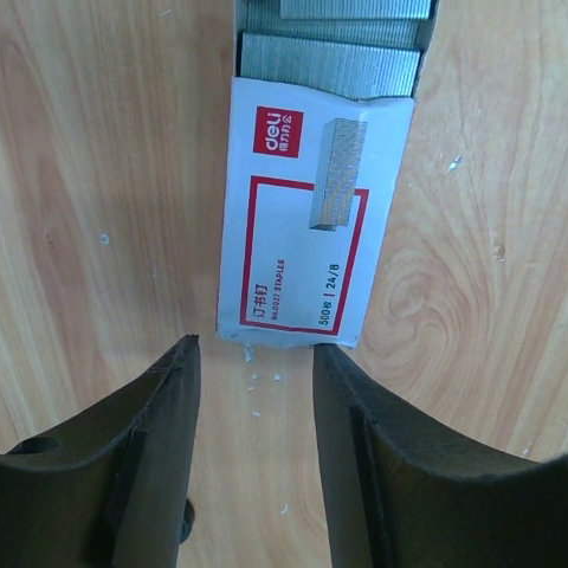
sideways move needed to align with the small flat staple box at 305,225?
Right 1.2 cm
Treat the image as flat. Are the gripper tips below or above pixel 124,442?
Above
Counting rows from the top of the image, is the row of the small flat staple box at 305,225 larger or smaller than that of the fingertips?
Smaller
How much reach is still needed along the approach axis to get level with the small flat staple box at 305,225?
0.7 cm
